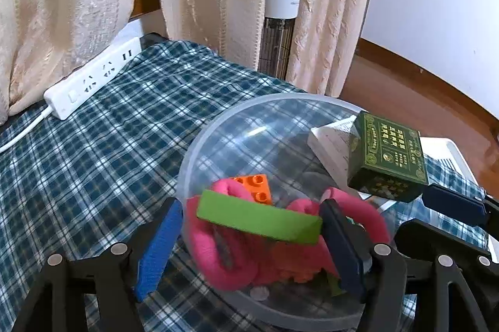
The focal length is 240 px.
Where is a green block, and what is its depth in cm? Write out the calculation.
Pixel: (264, 220)
Edge pixels: (255, 234), (263, 204)
Apparent size = √((263 - 255)² + (234 - 204)²) = 31 px
Real size ≈ 1.5 cm
Depth = focal length × real size / apparent size = 240 × 1.5 / 31 = 11.6 cm
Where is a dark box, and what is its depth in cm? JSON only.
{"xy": [387, 159], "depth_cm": 16.3}
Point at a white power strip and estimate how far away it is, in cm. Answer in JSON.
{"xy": [64, 97], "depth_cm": 25.1}
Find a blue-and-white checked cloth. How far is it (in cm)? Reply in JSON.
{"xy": [81, 182], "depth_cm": 19.9}
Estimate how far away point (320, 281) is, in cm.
15.2
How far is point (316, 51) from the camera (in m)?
1.10
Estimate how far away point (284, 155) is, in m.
0.24
